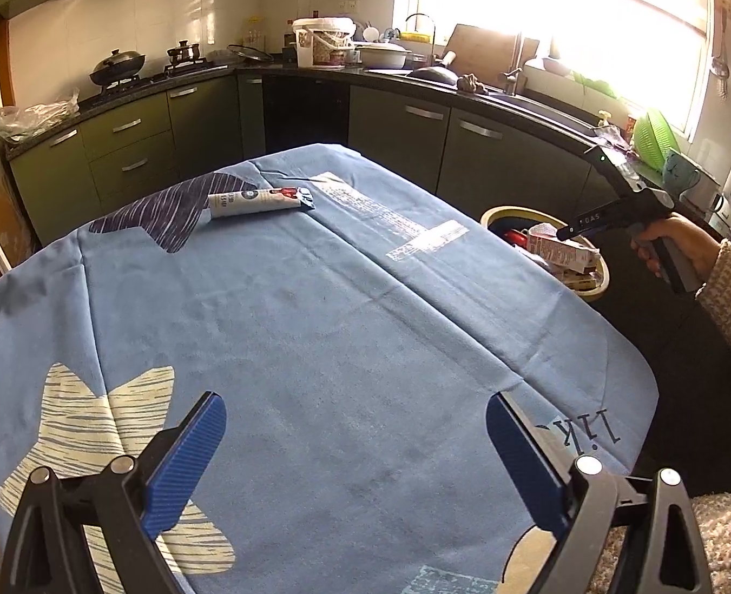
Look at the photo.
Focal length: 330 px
the blue tablecloth @ column 303, row 330 distance to camera	0.252 m
deeper object, the surface at column 405, row 523 vs the white-and-blue tube wrapper @ column 262, row 201	the white-and-blue tube wrapper @ column 262, row 201
the blue tablecloth @ column 303, row 330 ↔ the surface at column 376, row 286 distance	0.078 m
